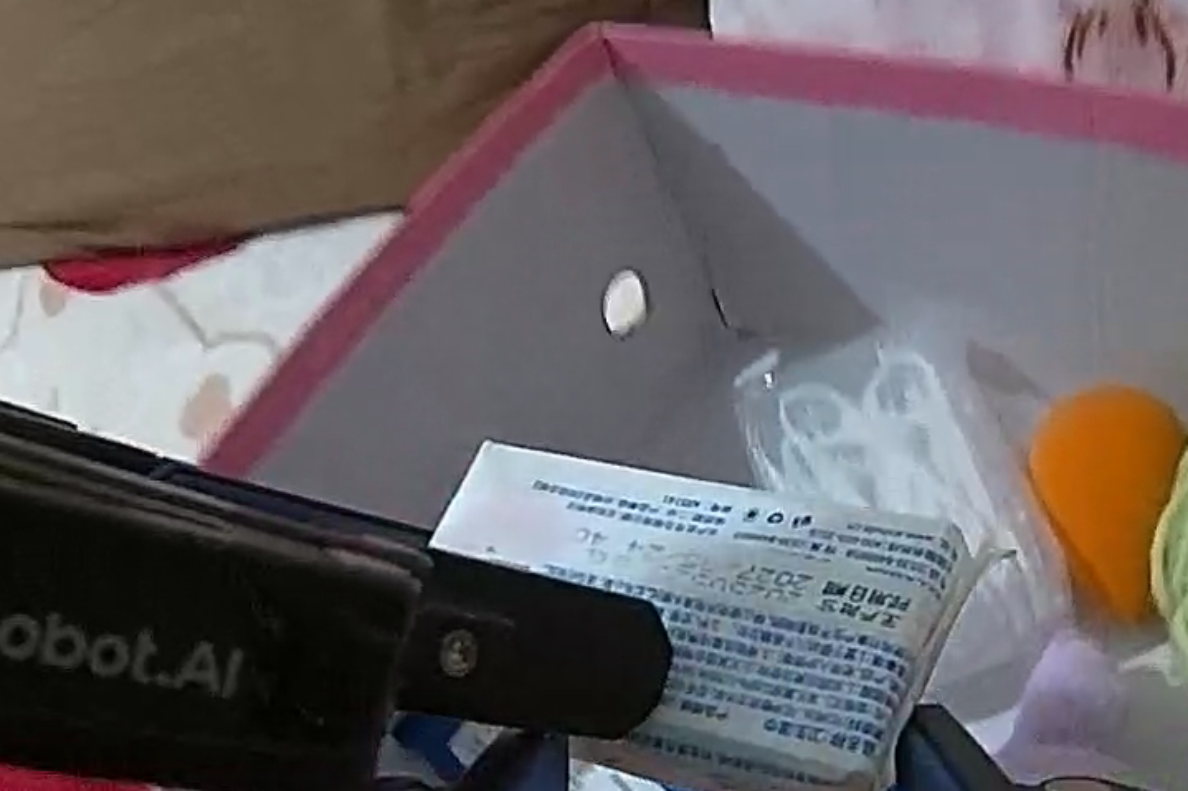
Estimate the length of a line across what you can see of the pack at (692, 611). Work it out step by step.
Actual size ≈ 3.8 cm
Opposite edges: (650, 778), (724, 485)
Apparent size = √((724 − 650)² + (778 − 485)²) = 302 px
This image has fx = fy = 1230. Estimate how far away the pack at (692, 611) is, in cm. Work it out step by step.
Distance = focal length × actual size / apparent size = 1230 × 3.8 / 302 = 15.5 cm
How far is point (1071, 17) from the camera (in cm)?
29.6
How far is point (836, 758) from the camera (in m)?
0.130
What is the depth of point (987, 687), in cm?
26.6
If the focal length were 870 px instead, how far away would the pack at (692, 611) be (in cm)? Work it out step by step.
Distance = focal length × actual size / apparent size = 870 × 3.8 / 302 = 10.9 cm
